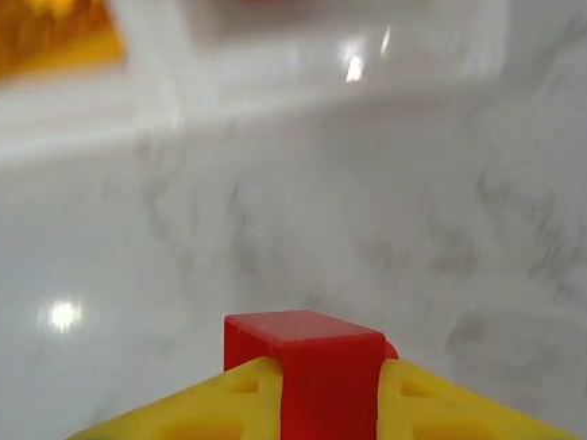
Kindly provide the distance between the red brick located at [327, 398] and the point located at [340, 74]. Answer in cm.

13.1 centimetres

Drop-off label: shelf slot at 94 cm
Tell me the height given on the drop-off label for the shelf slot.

The label gives a height of 94 cm.

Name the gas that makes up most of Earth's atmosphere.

Nitrogen

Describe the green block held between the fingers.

The block held between the fingers is red, not green.

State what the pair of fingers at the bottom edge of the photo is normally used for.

Gripping and holding objects

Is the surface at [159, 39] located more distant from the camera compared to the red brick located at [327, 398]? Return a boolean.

true

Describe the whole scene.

Two yellow gripper fingers hold a red block above a shiny white surface with grey marbling. Behind it, blurred at the top, is a white container with something orange on the left and something red further right. Bright light reflects off the surface and the container.

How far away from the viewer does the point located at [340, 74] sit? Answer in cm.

19.0 centimetres

